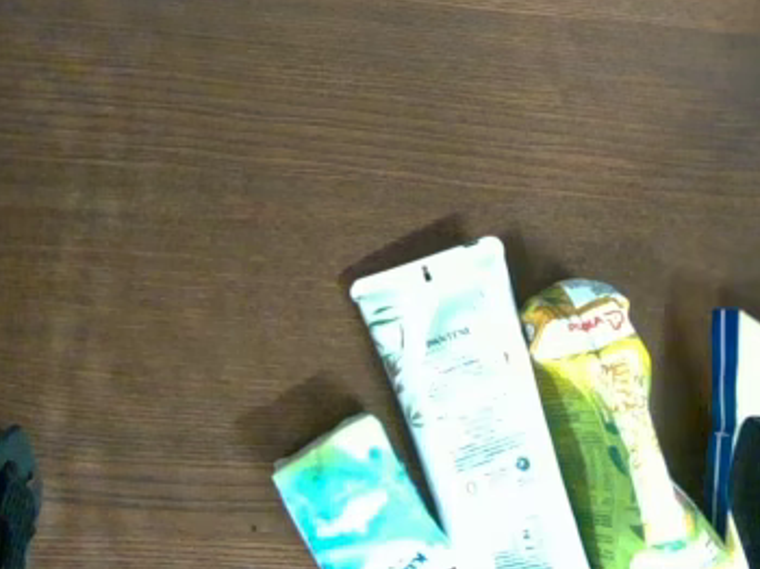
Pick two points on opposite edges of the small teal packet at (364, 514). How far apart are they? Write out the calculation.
Actual span ≈ 5.1 cm
Edges: (309, 546), (413, 488)
Span in pixels = √((413 - 309)² + (546 - 488)²) = 119 px
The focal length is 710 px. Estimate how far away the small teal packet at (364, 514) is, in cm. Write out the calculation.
Distance = focal length × actual span / span in pixels = 710 × 5.1 / 119 = 30.4 cm
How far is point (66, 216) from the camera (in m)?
0.351
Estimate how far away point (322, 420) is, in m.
0.340
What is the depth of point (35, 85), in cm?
36.5
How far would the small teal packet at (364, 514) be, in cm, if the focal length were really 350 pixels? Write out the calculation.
Distance = focal length × actual span / span in pixels = 350 × 5.1 / 119 = 15.0 cm
